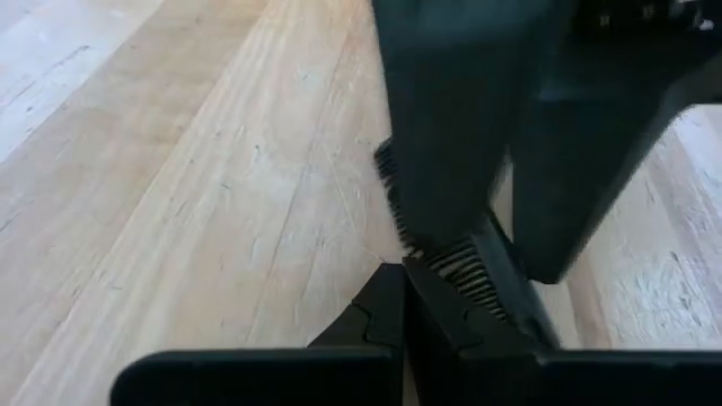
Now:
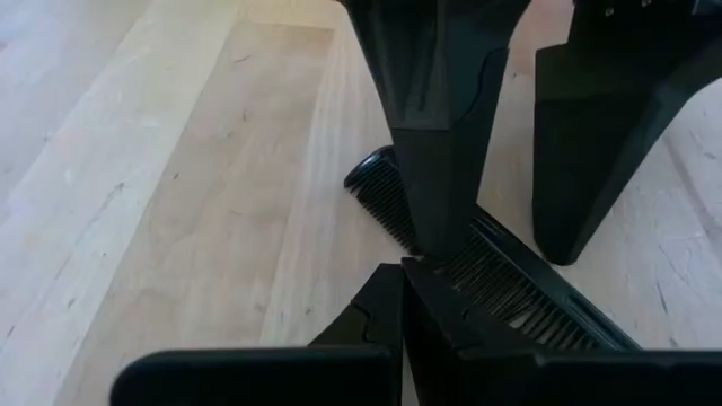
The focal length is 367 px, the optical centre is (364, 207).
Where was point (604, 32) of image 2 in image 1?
moved
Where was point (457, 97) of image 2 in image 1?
moved
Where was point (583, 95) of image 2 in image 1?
moved
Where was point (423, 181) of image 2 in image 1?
moved
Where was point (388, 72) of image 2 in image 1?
moved
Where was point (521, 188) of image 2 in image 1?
moved
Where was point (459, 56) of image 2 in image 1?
moved
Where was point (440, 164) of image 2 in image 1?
moved
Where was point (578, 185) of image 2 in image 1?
moved
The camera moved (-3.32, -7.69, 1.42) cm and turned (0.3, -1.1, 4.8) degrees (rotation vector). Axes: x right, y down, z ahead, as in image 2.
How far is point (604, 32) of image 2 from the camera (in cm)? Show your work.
In image 1: it moved, so can't triangulate
Estimated depth: about 9.8 cm
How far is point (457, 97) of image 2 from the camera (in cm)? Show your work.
In image 1: it moved, so can't triangulate
Estimated depth: about 8.2 cm
